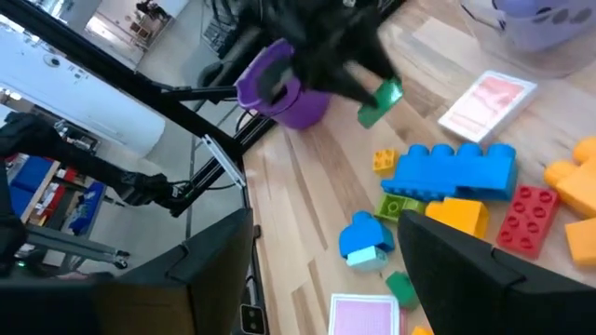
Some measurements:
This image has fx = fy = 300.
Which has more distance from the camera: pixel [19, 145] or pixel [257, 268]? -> pixel [19, 145]
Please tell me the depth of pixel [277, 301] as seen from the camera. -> 46.9 centimeters
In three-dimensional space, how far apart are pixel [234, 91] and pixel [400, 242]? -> 62.1 centimeters
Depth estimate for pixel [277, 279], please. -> 49.0 centimeters
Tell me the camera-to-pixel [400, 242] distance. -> 10.5 centimeters
